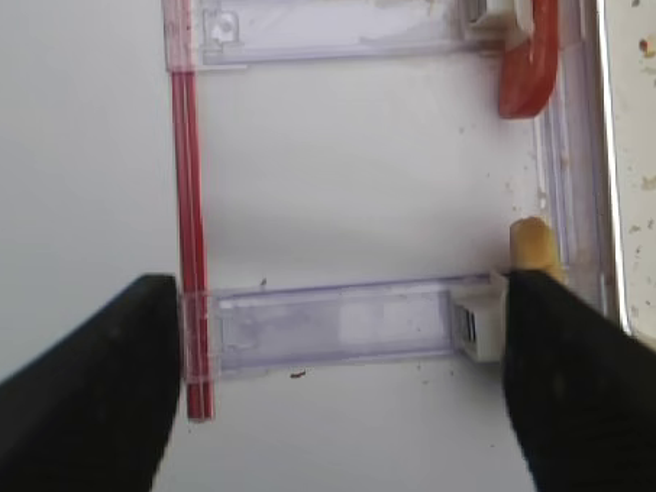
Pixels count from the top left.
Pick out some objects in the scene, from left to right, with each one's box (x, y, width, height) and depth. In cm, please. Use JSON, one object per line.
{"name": "clear plastic strip", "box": [184, 276, 305, 107], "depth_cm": 32.1}
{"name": "white plastic clip", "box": [450, 273, 57, 90], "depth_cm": 28.3}
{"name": "yellow cylindrical piece", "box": [510, 217, 55, 65], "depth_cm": 25.0}

